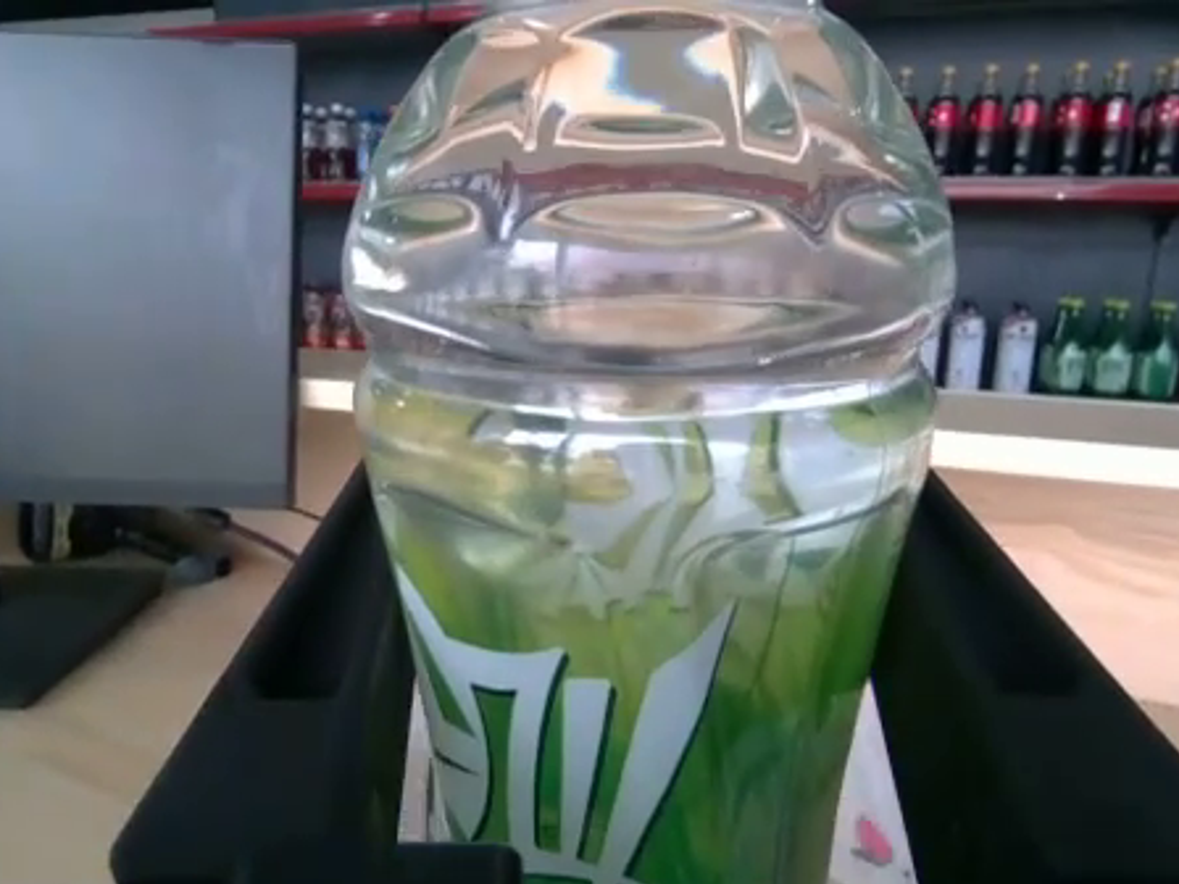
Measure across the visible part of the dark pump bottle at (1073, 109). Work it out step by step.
Actual span ≈ 19.4 cm
Edges: (1073, 69), (1073, 174)
Span in the image = 174 − 69 = 105 px
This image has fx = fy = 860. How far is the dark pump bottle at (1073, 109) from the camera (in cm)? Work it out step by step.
Depth = focal length × actual span / span in the image = 860 × 19.4 / 105 = 158.9 cm
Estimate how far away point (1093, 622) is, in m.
0.526
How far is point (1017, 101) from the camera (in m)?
1.595
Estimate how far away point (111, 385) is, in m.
0.534
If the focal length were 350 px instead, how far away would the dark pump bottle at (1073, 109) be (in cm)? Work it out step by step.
Depth = focal length × actual span / span in the image = 350 × 19.4 / 105 = 64.7 cm
